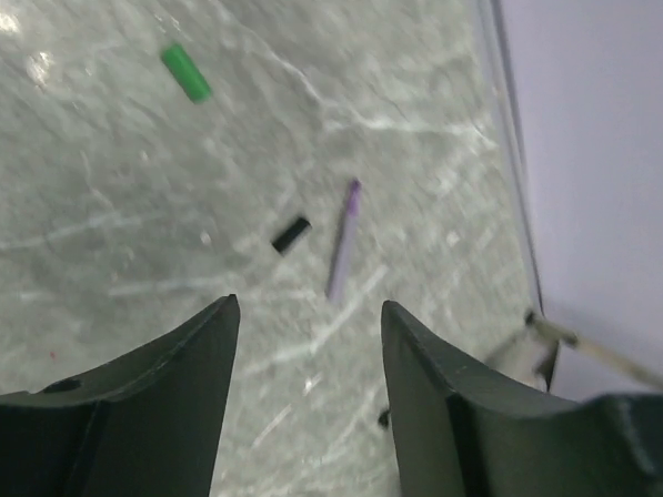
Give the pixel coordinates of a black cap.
(291, 234)
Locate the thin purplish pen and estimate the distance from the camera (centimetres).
(343, 241), 35.0 centimeters
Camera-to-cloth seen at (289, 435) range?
I can't find the cloth in this picture.
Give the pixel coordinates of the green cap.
(186, 73)
